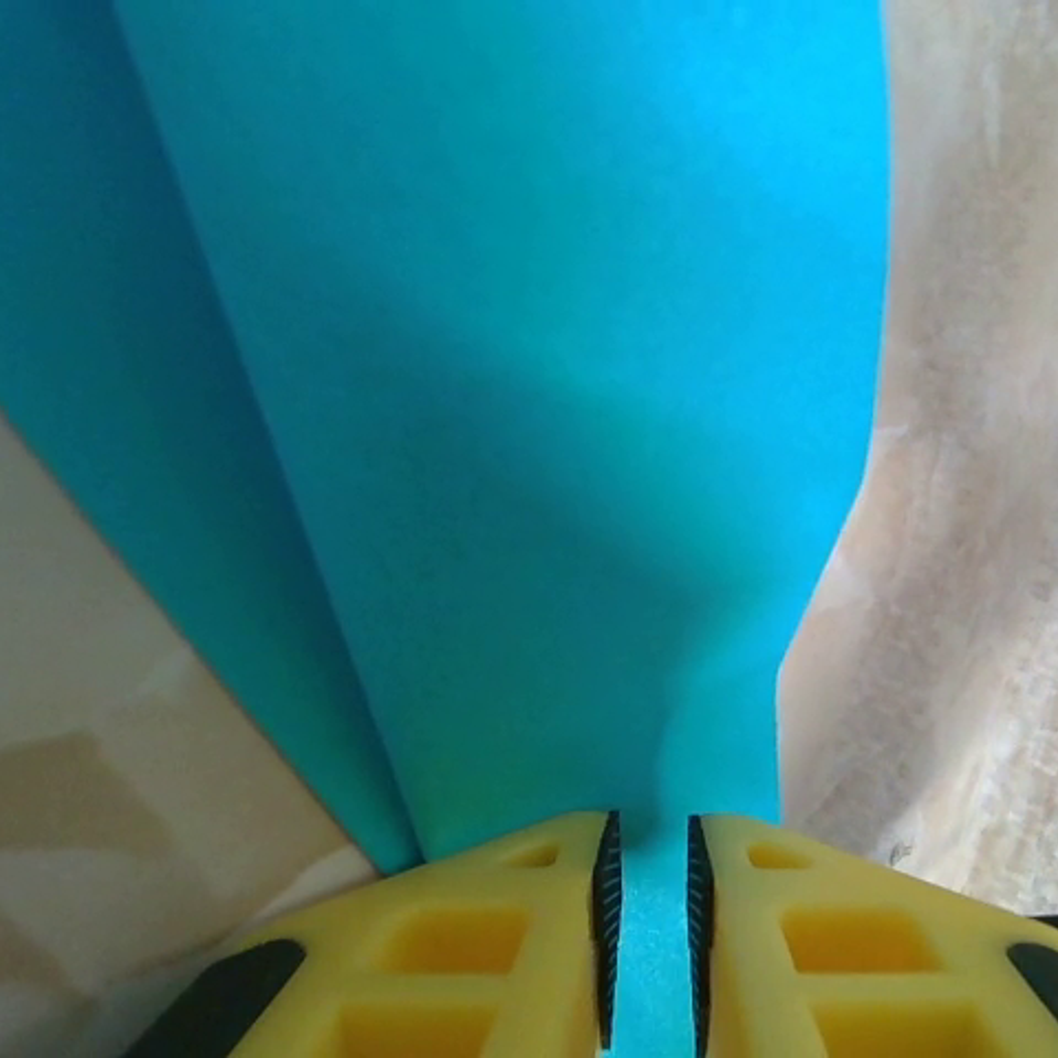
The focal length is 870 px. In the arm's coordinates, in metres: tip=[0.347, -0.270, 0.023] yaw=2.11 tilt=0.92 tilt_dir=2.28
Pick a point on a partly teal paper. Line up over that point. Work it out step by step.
Partly teal paper: at (545, 254)
Going straight down, the gripper lands at: (628, 839)
Offset right in the image ≈ -0.007 m
Offset up in the image ≈ 0.061 m
Image right, in the arm's axes = (cos(yaw), sin(yaw)) = (cos(2.11), sin(2.11)) = (-0.513, 0.858)
Image up, in the arm's axes = (-sin(yaw), cos(yaw)) = (-0.858, -0.513)
Move = offset right × image right + offset up × image up = -0.007 × (-0.513, 0.858) + 0.061 × (-0.858, -0.513) = (-0.049, -0.037) m
Target = tip + move = (0.347, -0.270) + (-0.049, -0.037) = (0.298, -0.307) m
Length of the move = √((-0.049)² + (-0.037)²) = 0.061 m
Lined up before moving (within 0.02 m)? 0.061 ≥ 0.02, so no
